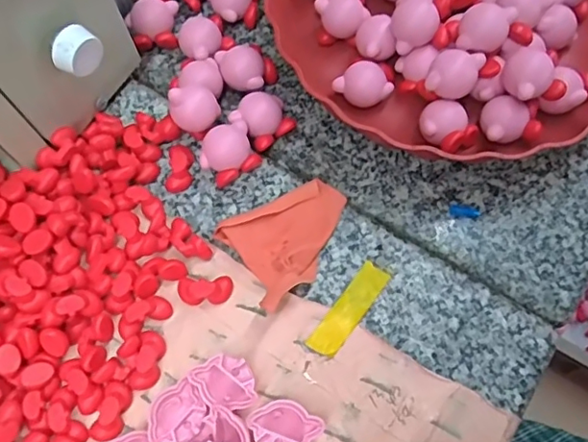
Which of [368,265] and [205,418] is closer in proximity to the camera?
[205,418]

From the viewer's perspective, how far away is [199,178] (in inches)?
14.48

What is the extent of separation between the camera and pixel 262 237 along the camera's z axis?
1.129ft

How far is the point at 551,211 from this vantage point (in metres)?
0.358

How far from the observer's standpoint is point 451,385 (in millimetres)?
313

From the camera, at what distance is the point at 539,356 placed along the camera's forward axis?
1.048ft

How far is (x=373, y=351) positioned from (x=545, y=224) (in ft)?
0.450

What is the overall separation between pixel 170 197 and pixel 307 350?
0.131m

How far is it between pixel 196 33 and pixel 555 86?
234mm

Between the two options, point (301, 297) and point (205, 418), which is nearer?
point (205, 418)

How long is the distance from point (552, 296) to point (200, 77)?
25.7cm

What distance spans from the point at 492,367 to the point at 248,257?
152mm

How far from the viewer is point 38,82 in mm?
323

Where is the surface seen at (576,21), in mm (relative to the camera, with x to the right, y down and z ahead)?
(199, -140, 401)

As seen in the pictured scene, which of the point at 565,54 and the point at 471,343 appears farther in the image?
the point at 565,54

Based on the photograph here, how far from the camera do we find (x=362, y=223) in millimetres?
353

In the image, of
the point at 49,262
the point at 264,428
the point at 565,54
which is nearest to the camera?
the point at 264,428

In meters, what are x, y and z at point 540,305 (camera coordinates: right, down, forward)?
(0.146, 0.050, 0.338)

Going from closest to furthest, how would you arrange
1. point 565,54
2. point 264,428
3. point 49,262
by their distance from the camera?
1. point 264,428
2. point 49,262
3. point 565,54

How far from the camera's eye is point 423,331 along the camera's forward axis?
327mm

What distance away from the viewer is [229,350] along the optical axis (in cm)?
32.0

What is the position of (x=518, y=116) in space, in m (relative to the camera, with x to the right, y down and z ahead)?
(0.139, -0.064, 0.353)

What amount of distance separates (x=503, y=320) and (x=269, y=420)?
14.4 cm
